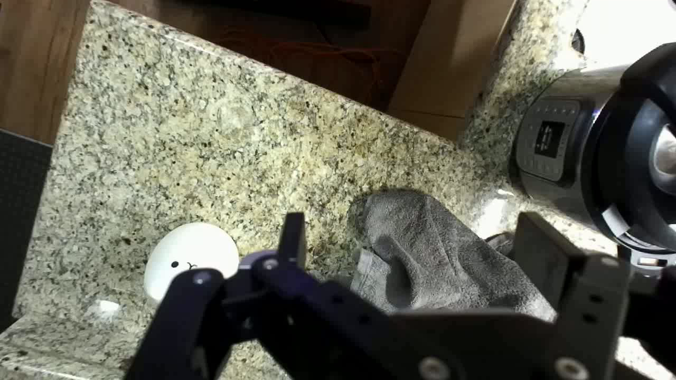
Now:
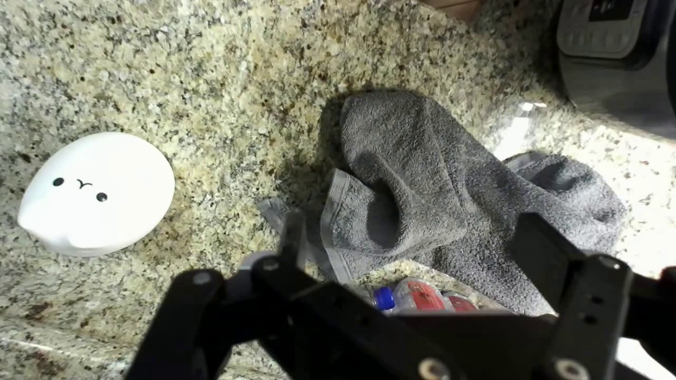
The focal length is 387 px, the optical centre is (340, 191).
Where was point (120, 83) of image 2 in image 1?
[205, 186]
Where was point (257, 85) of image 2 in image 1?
[303, 187]
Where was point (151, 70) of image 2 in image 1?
[228, 178]
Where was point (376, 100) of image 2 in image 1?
[391, 197]
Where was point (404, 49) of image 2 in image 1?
[410, 161]
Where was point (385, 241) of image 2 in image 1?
[400, 304]
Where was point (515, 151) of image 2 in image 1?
[493, 232]
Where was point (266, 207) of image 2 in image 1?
hidden
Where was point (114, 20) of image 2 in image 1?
[206, 144]
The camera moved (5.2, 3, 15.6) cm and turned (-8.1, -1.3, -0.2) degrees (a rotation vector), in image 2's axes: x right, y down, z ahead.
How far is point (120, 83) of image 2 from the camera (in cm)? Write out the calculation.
Same point in image 1: (205, 186)
Lens distortion: small
With the camera's turn undone = (205, 186) rotated by (8.1, 1.3, 0.2) degrees = (213, 131)
Disparity in x = 213 - 120 = 93 px
Pixels from centre = 213 - 340 = -127 px
Depth = (focal length * move right - pixels from centre * move ahead) / disparity = (387 * 5.2 - (-127) * 15.6) / 93 = (2012.4 - (-1981.2)) / 93 = 3993.6 / 93 = 42.9 cm
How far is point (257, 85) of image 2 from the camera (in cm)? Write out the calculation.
Same point in image 1: (303, 187)
Lens distortion: small
With the camera's turn undone = (303, 187) rotated by (8.1, 1.3, 0.2) degrees = (312, 132)
Disparity in x = 312 - 257 = 55 px
Pixels from centre = 312 - 340 = -28 px
Depth = (focal length * move right - pixels from centre * move ahead) / disparity = (387 * 5.2 - (-28) * 15.6) / 55 = (2012.4 - (-436.8)) / 55 = 2449.2 / 55 = 44.5 cm
